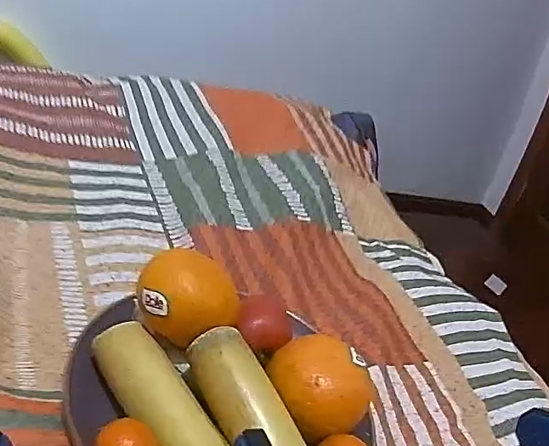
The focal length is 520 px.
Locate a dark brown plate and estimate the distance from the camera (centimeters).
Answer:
(84, 443), 23.4 centimeters

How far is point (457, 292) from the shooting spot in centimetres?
53.4

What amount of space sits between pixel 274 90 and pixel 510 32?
1075mm

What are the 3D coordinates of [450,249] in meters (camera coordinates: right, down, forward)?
(0.720, 0.081, 2.039)

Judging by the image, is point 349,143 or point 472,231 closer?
point 349,143

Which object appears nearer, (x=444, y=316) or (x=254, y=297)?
(x=254, y=297)

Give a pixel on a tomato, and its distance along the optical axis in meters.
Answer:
[265,324], 0.322 meters

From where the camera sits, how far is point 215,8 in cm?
137.2

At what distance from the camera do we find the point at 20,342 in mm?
291

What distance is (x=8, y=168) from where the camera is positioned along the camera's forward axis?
1.436 ft

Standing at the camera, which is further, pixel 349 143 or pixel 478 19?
pixel 478 19

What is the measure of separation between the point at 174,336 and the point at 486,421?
27.7cm

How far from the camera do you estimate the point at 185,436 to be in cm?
24.3

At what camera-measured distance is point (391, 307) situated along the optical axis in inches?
18.20

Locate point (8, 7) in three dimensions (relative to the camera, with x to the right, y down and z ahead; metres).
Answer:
(-0.617, -0.571, 1.113)

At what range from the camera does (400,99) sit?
183.5cm

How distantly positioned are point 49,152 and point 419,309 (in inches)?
15.46

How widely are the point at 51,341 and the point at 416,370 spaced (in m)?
0.282

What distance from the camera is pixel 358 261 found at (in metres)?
0.527
